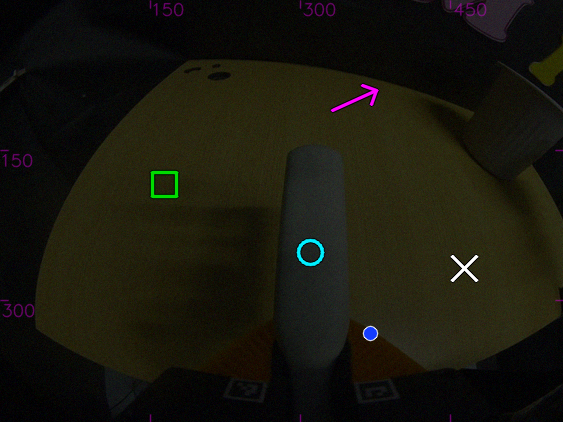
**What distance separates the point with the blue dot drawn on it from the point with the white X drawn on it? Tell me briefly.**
Looks like 23.6 cm.

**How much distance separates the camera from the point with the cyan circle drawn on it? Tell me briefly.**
Estimated at 11.8 cm.

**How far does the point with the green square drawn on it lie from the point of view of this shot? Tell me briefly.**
Estimated at 29.2 cm.

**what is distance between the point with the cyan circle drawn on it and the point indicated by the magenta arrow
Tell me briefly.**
~56.6 cm

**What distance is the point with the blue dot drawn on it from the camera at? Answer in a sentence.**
I'd say 11.1 cm.

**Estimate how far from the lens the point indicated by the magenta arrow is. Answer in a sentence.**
I'd estimate 49.8 cm.

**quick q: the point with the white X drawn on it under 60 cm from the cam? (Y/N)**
Y

